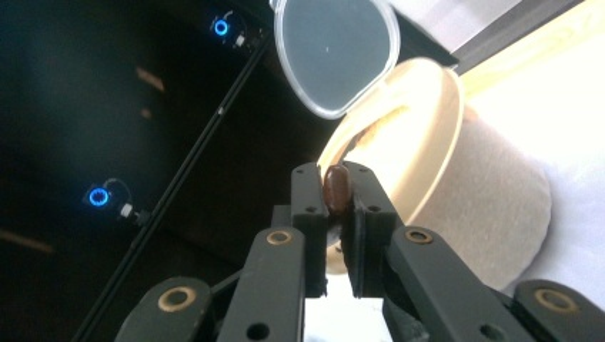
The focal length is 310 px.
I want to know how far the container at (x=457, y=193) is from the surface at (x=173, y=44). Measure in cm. About 141.1 centimetres.
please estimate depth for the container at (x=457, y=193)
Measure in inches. I'd say 8.0 inches.
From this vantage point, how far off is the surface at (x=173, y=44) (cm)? 132.4 centimetres.
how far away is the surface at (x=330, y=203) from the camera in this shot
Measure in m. I'd estimate 0.093 metres.
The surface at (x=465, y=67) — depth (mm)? Its depth is about 1796 millimetres.
